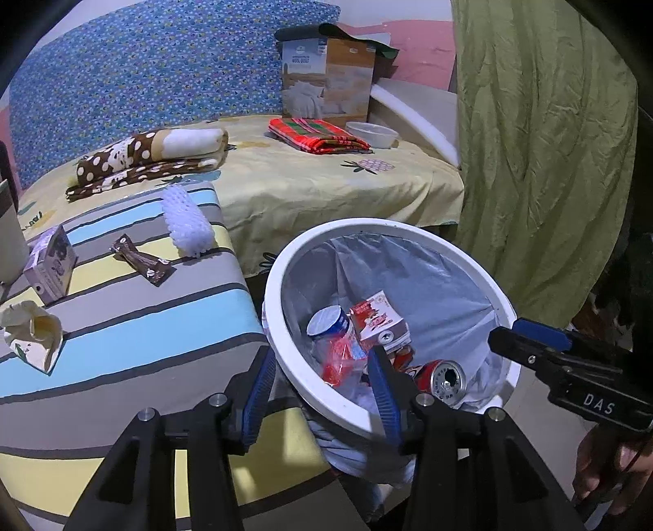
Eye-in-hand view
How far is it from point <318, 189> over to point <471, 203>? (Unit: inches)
Measured in 3D, the distance from point <318, 189> to point <471, 203> is 23.3 inches.
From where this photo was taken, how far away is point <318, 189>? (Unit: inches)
The distance between the lens and point <318, 189> is 21.2 inches.
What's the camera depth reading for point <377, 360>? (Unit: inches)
The camera is separated from point <377, 360> by 4.0 inches.
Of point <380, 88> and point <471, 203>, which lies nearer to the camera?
In the comparison between point <380, 88> and point <471, 203>, the closer to the camera is point <471, 203>.
